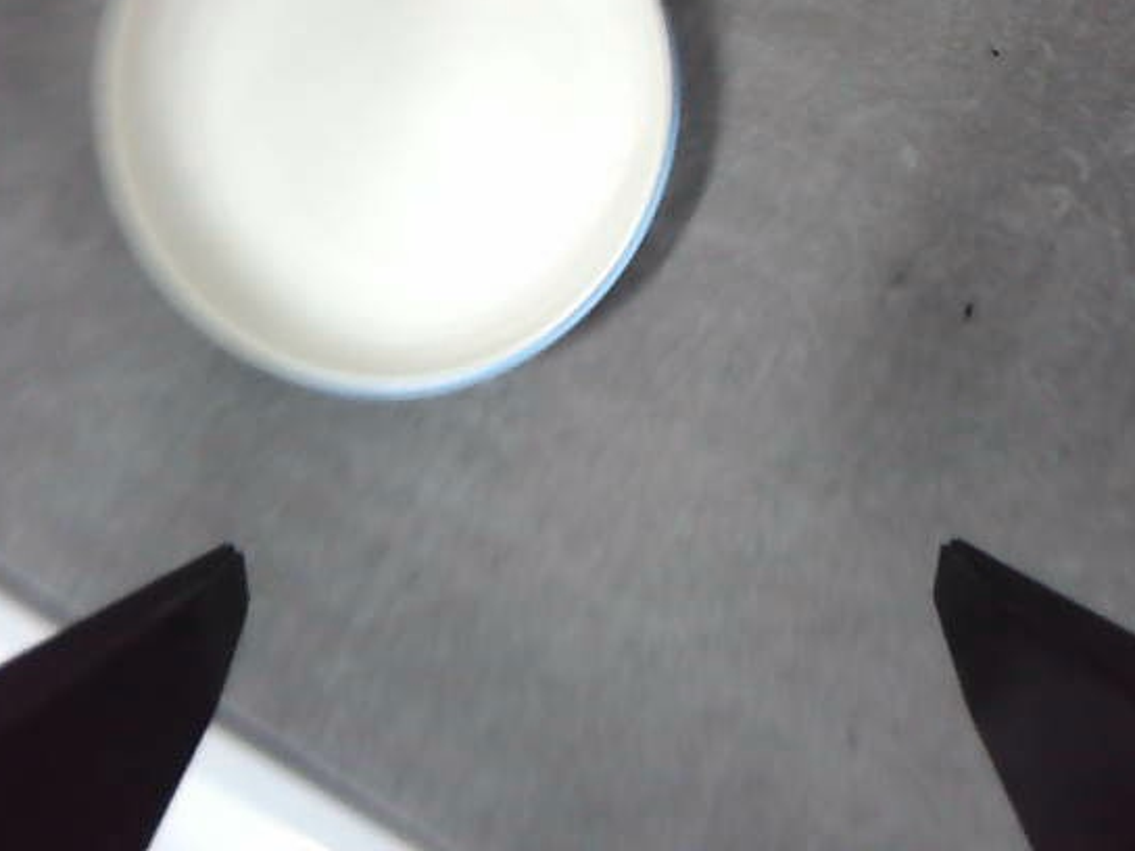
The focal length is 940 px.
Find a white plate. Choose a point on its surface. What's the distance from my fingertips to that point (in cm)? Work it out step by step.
Where the fingertips would meet: at (598, 573), depth ≈ 12.3 cm
White plate: at (387, 74), depth ≈ 34.7 cm
Forward = object depth - fingertip depth = 34.7 - 12.3 = 22.4 cm
Right of the fingertips ≈ -7.6 cm
Down from the fingertips ≈ -13.1 cm
Total distance = √(forward² + right² + down²) = √(22.4² + (-7.6)² + (-13.1)²) = 27.0 cm
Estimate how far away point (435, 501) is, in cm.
34.5
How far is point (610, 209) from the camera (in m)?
0.320
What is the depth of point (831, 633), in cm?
31.4
